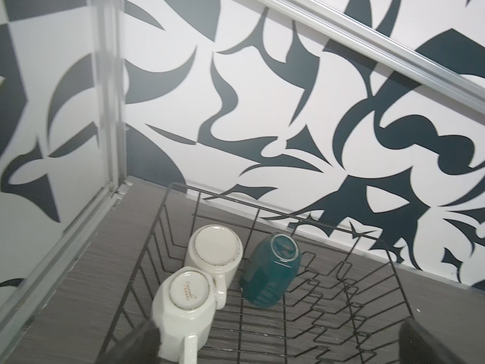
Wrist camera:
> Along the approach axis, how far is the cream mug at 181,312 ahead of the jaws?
About 12.5 centimeters.
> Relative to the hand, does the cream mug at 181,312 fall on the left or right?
Left.
